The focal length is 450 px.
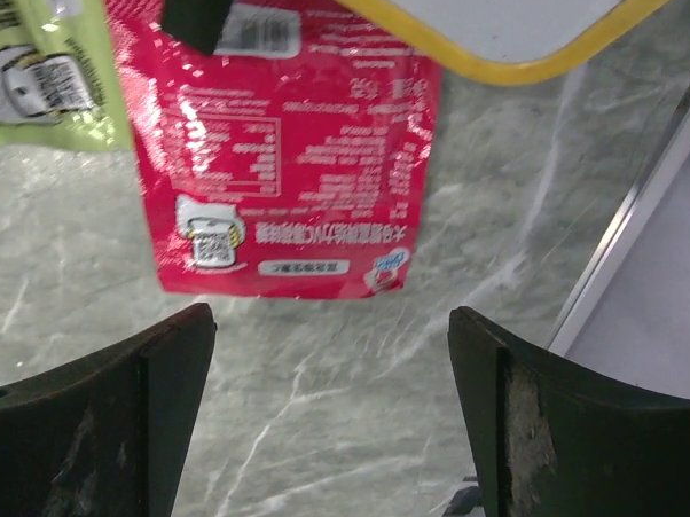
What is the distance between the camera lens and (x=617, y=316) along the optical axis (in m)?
0.192

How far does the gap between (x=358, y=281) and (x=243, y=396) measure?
8.4cm

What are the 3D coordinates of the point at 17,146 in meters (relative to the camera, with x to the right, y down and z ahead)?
(-0.098, -0.034, 0.134)

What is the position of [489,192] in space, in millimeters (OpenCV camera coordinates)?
(50, -23, 154)

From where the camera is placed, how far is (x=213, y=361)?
19.2cm

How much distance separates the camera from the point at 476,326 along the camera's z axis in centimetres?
12.8

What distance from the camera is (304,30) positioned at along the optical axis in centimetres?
11.4

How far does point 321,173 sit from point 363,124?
2.0 centimetres

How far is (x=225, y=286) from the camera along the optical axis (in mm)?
164

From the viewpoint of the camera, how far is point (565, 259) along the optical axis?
0.174 metres

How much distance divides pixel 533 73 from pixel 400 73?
0.113 ft

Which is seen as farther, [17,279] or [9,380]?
[9,380]

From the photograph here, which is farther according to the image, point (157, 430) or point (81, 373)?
point (157, 430)

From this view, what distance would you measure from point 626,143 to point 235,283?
0.142m

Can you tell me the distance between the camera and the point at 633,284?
18.1 cm

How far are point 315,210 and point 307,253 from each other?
18 mm

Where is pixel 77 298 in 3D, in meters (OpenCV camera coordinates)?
(-0.100, 0.015, 0.168)

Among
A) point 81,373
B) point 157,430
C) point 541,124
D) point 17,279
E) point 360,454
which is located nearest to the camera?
point 81,373

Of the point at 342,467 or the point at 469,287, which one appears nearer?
the point at 469,287

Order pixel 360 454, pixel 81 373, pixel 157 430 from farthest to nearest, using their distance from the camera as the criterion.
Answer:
pixel 360 454
pixel 157 430
pixel 81 373

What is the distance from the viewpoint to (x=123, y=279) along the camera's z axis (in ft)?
0.540

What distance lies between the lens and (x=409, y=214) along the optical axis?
0.151 metres

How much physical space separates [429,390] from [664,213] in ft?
0.399
